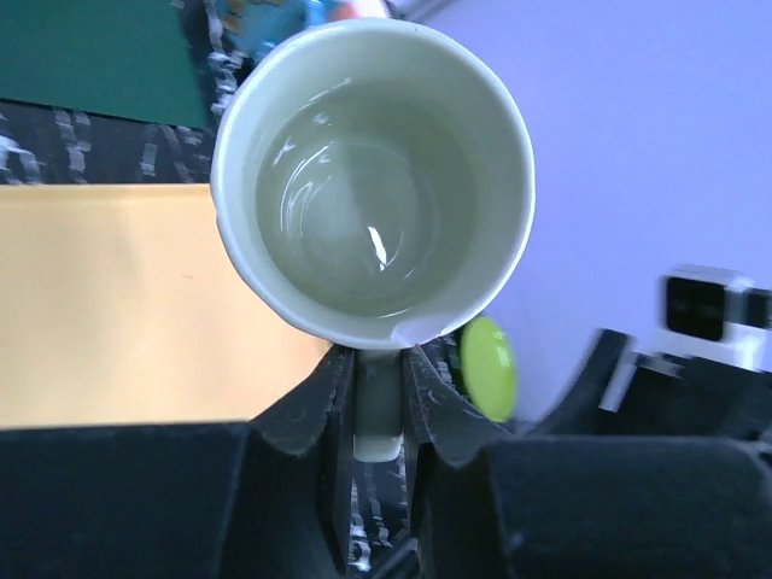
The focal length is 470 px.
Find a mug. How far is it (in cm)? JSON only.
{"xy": [374, 193], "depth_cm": 15.5}
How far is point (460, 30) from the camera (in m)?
0.767
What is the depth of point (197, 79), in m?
0.414
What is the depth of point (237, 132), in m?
0.112
